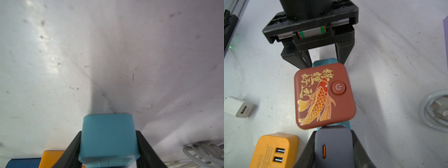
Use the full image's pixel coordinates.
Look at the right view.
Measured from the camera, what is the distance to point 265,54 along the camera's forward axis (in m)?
0.225

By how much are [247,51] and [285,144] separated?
9.51 inches

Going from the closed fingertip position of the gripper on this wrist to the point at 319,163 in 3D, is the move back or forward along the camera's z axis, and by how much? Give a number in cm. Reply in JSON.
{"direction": "back", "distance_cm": 3.0}

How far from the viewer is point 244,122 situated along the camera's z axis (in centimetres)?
16.9

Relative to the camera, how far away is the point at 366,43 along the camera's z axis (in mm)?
226

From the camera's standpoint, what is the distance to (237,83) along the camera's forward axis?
199 millimetres

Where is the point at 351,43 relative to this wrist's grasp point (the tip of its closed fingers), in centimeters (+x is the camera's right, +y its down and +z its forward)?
(2.1, -9.5, 1.9)

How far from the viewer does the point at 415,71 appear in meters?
0.195

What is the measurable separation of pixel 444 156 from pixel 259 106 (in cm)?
31.7

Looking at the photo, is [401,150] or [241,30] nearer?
[401,150]

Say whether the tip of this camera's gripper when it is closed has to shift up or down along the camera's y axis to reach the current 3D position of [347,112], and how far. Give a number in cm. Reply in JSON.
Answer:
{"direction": "up", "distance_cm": 2.7}

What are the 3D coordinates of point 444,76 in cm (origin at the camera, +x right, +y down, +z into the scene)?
(21.0, -1.4, 18.9)

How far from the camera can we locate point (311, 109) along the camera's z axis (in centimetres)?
8.3

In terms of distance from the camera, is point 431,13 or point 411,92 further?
point 431,13

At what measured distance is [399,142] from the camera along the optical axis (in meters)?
0.153

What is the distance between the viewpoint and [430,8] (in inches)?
10.31

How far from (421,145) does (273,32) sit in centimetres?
24.6

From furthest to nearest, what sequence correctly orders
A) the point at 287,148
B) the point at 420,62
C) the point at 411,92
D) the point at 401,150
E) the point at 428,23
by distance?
1. the point at 428,23
2. the point at 420,62
3. the point at 411,92
4. the point at 401,150
5. the point at 287,148

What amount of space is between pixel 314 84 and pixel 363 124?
0.118 metres

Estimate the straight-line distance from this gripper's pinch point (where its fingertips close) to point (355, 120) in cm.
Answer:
7.8

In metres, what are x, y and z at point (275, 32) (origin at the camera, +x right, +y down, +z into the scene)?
(-0.063, -0.049, 0.094)

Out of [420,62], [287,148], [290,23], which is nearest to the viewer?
[290,23]

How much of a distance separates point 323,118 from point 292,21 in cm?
9.7

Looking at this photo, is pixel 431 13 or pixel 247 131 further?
pixel 431 13

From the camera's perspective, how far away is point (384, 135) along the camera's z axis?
0.156 metres

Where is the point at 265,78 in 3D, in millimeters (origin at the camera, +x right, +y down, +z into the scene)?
(-153, -12, 201)

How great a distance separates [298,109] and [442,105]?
0.666 feet
